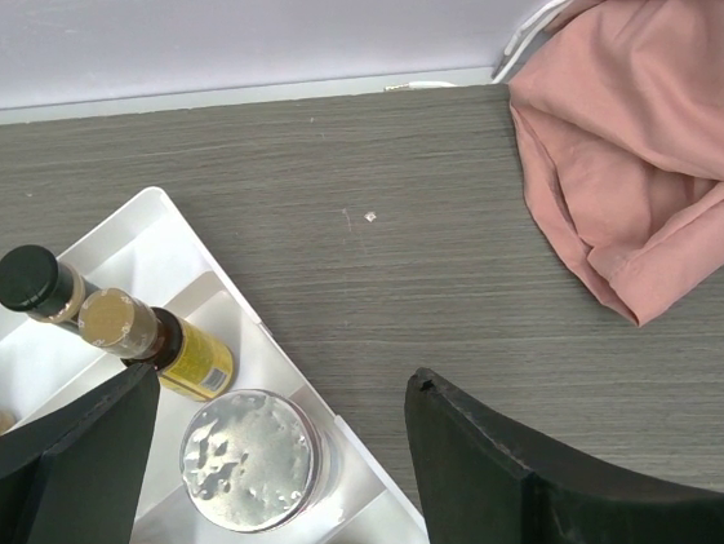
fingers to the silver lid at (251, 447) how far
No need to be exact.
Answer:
87 mm
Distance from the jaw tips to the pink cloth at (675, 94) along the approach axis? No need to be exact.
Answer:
220 mm
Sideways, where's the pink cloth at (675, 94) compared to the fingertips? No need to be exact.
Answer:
230 mm right
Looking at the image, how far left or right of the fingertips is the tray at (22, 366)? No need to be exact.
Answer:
197 mm left
